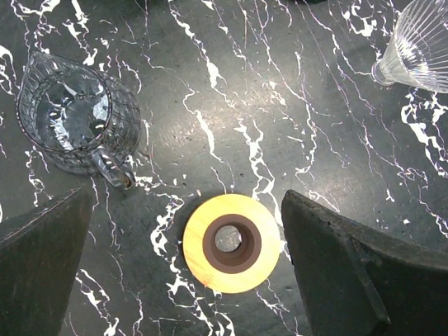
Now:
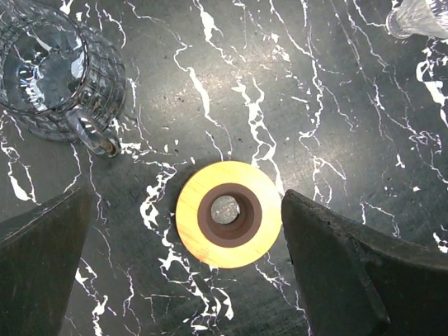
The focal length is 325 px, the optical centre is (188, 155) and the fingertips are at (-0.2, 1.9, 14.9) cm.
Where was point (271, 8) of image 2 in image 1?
[268, 59]
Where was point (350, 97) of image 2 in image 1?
[341, 137]
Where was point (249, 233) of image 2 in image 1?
[250, 260]
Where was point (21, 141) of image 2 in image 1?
[46, 174]
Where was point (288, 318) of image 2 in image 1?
out of view
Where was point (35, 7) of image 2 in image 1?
[67, 63]
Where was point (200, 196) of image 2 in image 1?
[205, 225]
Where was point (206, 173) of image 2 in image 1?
[211, 205]
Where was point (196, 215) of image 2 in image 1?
[202, 242]
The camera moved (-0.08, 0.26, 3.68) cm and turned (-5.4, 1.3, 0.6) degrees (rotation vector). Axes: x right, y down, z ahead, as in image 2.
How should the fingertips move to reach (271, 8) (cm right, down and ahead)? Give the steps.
Match in image 1: (268, 59)
Lens distortion: small, but the point shifts too little to triangulate reliably
Estimated depth ≈ 32.1 cm
Right of the camera ≈ 8.2 cm
Down from the camera ≈ -14.7 cm
Offset = (right, down, depth) − fingertips = (8.2, -14.7, 32.1) − (-0.2, 1.9, 14.9) = (8.4, -16.6, 17.2) cm
Between the fingers? no
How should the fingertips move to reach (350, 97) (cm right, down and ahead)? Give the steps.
Match in image 1: (341, 137)
Lens distortion: small
Without the rotation = (341, 137) rotated by (5.4, -1.3, -0.6) degrees = (333, 105)
Parallax in x = 333 − 350 = -17 px
Pixels from centre = 333 − 188 = 145 px
Depth = (focal length × move right − pixels from centre × move ahead) / parallax = (325 × (-0.08) − 145 × 3.68) / (-17) = (-26 − 533.6) / (-17) = -559.6 / (-17) = 32.9 cm
Right of the camera = (x − centre x) × depth / focal length = (350 − 188) × 32.9 / 325 = 16.4 cm
Down from the camera = (y − centre y) × depth / focal length = (97 − 155) × 32.9 / 325 = -5.9 cm
Offset = (right, down, depth) − fingertips = (16.4, -5.9, 32.9) − (-0.2, 1.9, 14.9) = (16.6, -7.8, 18.0) cm
Between the fingers? no
